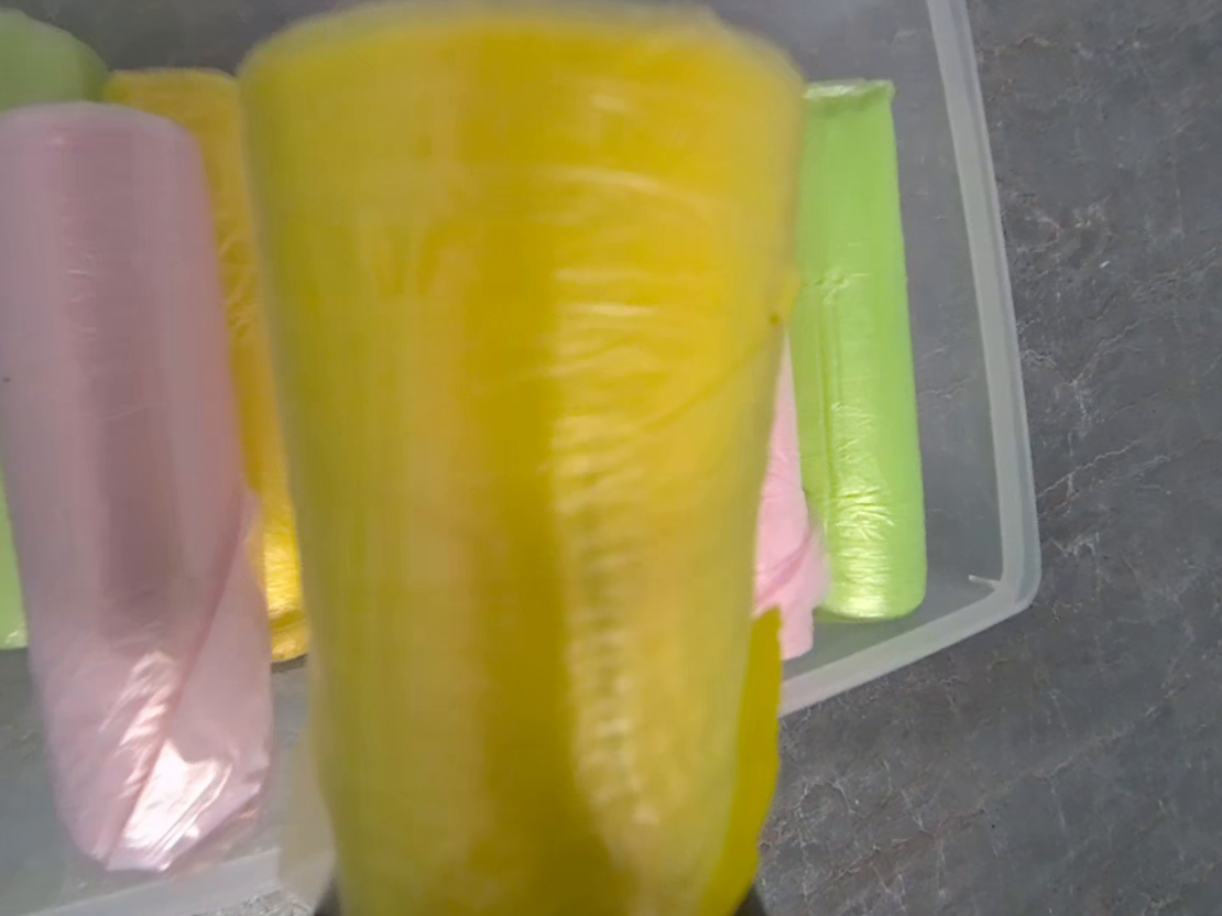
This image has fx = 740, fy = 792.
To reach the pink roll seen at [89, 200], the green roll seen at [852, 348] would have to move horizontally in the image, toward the left.
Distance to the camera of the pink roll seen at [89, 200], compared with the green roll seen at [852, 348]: closer.
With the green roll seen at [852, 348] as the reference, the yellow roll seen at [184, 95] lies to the left in the picture.
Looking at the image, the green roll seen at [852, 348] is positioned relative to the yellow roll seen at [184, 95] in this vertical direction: down.
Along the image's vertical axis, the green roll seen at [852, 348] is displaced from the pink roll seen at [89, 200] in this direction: down.
